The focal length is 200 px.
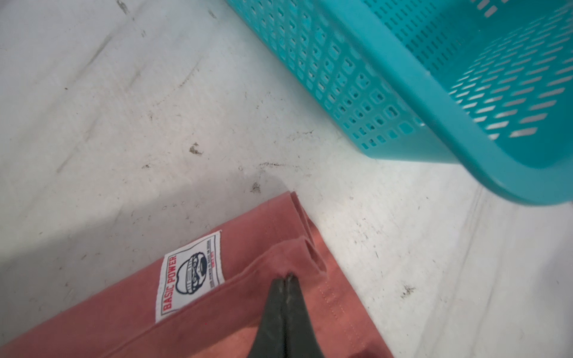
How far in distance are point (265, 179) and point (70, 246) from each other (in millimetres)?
141

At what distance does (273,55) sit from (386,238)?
7.10 inches

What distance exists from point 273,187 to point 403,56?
0.11 m

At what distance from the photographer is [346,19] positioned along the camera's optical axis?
0.254ft

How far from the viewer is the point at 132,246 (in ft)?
0.47

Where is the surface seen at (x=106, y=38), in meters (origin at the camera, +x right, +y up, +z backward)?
(-0.148, 0.107, -0.167)

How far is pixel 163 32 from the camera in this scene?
17.4cm

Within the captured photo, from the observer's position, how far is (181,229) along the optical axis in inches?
5.88

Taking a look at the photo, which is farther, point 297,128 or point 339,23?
point 297,128

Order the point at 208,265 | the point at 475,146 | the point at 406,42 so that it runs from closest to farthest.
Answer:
the point at 475,146 → the point at 208,265 → the point at 406,42

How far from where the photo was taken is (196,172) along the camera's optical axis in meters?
0.16

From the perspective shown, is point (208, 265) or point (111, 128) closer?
point (208, 265)

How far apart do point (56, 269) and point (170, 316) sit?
9.4 cm

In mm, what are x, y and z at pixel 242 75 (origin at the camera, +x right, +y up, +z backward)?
(-36, 83, -177)

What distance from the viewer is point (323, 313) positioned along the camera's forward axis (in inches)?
5.88

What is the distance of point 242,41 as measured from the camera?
18.2 centimetres

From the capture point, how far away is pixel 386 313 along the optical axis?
0.521 feet

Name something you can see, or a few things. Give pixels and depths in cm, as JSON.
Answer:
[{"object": "basket", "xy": [340, 78], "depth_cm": 12.4}, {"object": "white label", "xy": [188, 276], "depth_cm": 11.6}]
